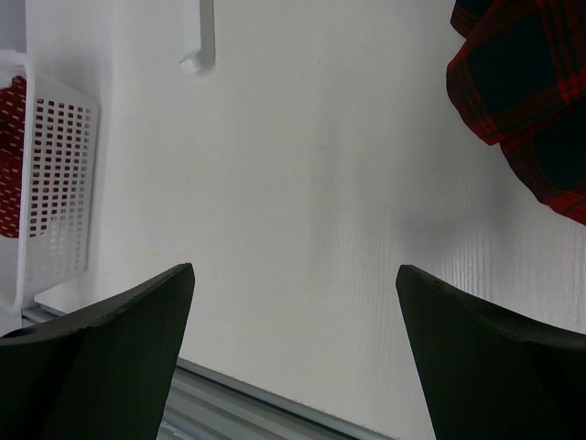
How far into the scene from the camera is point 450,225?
27.6 cm

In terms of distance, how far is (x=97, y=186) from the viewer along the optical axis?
1.805 feet

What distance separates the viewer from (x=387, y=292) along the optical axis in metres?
0.306

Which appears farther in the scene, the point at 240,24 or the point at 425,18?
the point at 240,24

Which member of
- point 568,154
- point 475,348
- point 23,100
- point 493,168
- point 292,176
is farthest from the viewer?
point 23,100

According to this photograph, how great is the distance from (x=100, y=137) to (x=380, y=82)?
43.4 cm

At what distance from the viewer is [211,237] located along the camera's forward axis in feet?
1.378

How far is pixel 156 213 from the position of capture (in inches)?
18.69

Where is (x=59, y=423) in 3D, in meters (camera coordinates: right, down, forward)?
(-0.045, 0.041, 0.069)

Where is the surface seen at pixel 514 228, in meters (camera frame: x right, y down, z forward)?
(0.160, 0.011, 0.252)

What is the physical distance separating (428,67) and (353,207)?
126 millimetres

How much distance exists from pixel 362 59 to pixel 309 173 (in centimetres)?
10.9

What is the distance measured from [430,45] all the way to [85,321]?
0.956ft

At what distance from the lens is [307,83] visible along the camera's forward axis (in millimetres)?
337

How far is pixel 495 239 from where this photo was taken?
10.19 inches

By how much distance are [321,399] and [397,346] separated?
10.3 cm

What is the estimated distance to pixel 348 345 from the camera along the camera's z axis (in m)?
0.331

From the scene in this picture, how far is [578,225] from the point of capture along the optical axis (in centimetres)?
23.1

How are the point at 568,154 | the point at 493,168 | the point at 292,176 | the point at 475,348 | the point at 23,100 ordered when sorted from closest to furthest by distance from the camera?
the point at 475,348 < the point at 568,154 < the point at 493,168 < the point at 292,176 < the point at 23,100

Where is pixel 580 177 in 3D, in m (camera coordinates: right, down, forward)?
(0.152, -0.018, 0.183)

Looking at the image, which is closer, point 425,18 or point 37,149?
point 425,18

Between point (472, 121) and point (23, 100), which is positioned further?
point (23, 100)

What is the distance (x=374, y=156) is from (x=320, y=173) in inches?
2.13
